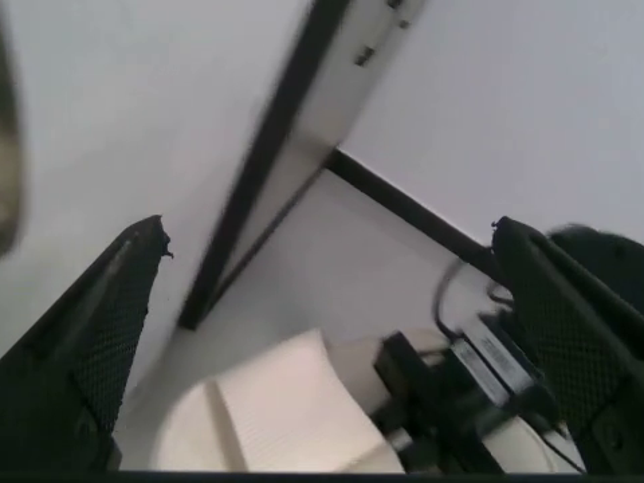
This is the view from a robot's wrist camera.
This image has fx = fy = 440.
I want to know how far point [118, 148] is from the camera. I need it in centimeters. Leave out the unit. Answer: 24.4
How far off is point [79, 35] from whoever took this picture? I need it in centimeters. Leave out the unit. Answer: 18.0
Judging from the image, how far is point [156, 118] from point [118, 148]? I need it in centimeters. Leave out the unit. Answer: 4.0
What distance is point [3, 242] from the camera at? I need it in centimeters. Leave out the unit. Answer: 18.0
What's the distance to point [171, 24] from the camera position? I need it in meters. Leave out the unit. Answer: 0.249
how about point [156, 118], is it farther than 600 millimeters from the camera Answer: No
